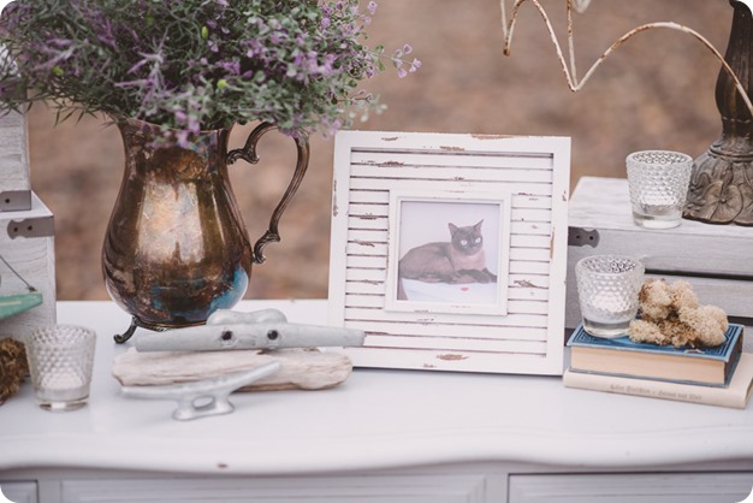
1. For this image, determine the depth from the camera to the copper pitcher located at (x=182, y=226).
1.86 metres
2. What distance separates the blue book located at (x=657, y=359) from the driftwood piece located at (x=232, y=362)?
0.43 metres
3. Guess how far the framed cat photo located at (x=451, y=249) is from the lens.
1.89 metres
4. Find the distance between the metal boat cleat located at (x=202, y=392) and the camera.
1.76 metres
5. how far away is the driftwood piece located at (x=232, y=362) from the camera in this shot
1.80 metres
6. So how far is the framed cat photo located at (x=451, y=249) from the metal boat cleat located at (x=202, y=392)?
0.31 metres
